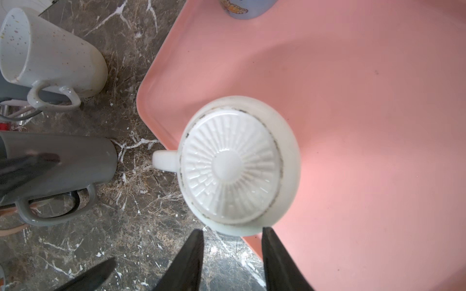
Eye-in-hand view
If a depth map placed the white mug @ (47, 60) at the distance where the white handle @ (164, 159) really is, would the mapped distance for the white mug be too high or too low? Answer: too low
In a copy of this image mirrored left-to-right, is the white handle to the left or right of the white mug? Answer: left
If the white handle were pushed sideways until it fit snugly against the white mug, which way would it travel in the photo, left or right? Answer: left
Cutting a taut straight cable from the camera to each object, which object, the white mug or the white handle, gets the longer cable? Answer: the white mug
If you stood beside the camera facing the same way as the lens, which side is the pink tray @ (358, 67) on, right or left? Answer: right
